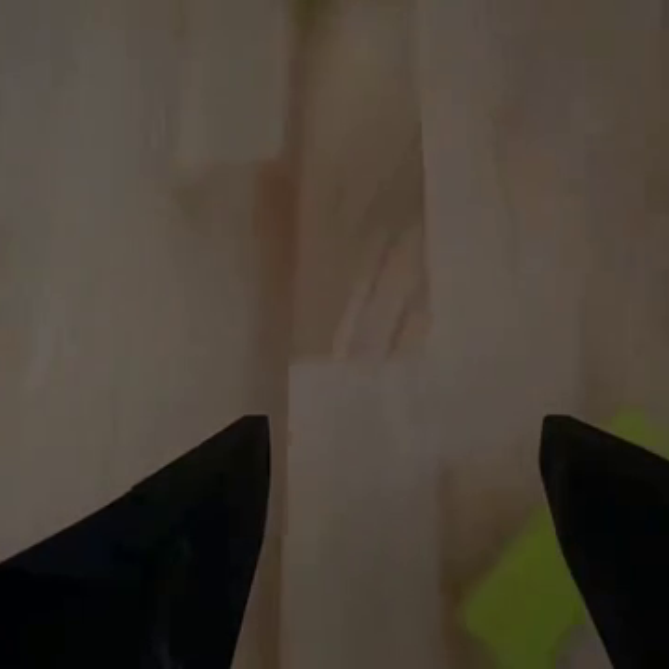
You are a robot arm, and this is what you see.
Q1. How far apart are the fingertips and the yellow-green block located at [523, 606] (m)?
A1. I estimate 0.090 m.

